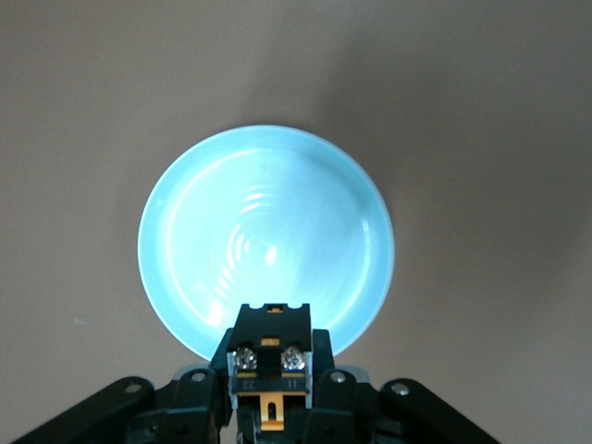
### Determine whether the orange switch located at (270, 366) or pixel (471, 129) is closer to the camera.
The orange switch located at (270, 366)

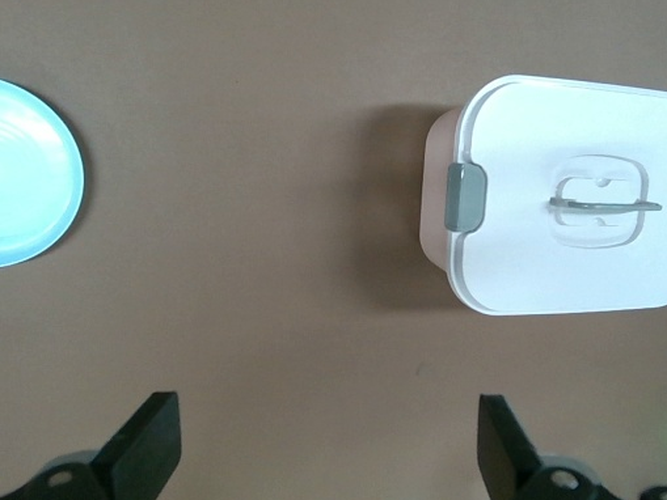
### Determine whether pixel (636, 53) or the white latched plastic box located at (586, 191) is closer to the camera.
The white latched plastic box located at (586, 191)

